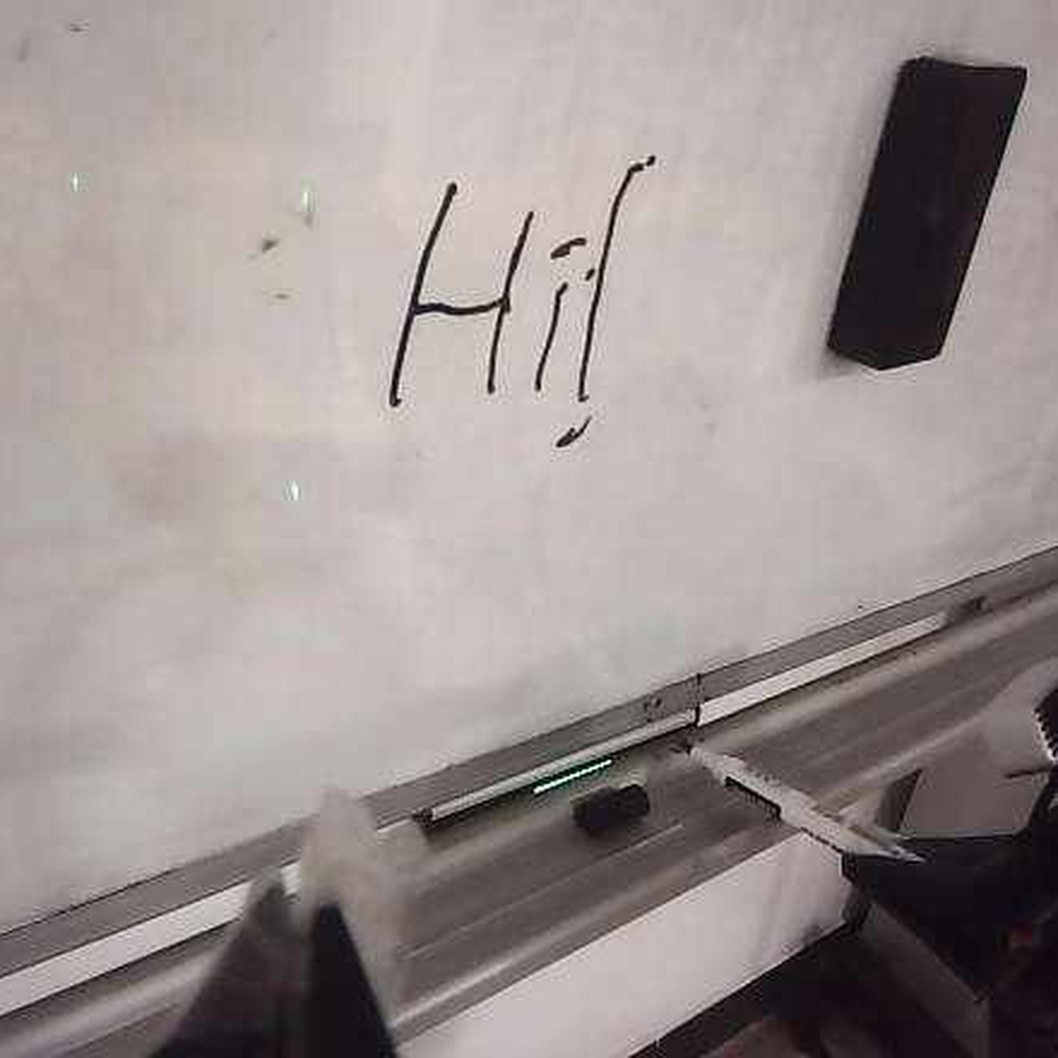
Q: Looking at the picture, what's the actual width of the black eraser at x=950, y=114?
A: Approx. 5.4 cm.
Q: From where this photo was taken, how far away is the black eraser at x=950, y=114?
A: Approx. 43.7 cm.
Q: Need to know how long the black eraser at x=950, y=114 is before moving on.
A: Approx. 12.6 cm.
